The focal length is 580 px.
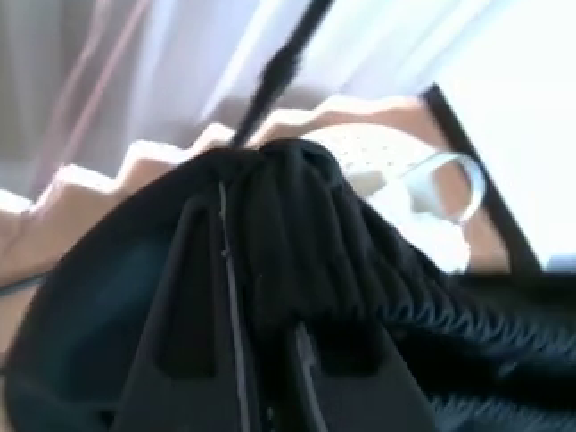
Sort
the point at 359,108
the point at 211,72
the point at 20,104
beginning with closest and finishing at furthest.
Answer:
the point at 20,104
the point at 211,72
the point at 359,108

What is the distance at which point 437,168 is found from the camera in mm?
1360

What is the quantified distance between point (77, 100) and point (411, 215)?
73.8 centimetres

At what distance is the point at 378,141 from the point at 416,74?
413 mm

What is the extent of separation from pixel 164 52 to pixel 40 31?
0.250m

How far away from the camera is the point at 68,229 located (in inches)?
50.71

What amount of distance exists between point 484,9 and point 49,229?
3.753 ft

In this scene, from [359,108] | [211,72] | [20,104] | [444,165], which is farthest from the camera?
[359,108]

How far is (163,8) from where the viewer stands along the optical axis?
0.878 m

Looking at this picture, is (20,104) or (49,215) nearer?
(20,104)

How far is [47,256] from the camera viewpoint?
1244 mm

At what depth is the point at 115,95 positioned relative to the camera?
1044 mm

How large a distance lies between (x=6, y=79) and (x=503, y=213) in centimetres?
137.2

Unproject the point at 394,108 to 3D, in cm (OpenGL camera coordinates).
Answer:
(30.8, 32.2, -180.2)

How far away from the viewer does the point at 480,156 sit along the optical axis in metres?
1.747

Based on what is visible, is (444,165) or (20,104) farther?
(444,165)

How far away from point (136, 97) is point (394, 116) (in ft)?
3.038

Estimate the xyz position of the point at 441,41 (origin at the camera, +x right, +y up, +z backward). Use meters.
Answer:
(0.373, 0.434, -1.526)

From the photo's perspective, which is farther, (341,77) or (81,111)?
(341,77)

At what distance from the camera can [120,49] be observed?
3.024 ft

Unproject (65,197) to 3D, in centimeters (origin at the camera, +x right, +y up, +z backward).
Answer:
(-52.6, 4.5, -131.4)

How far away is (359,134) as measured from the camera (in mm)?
1331

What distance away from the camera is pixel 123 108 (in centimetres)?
108.6
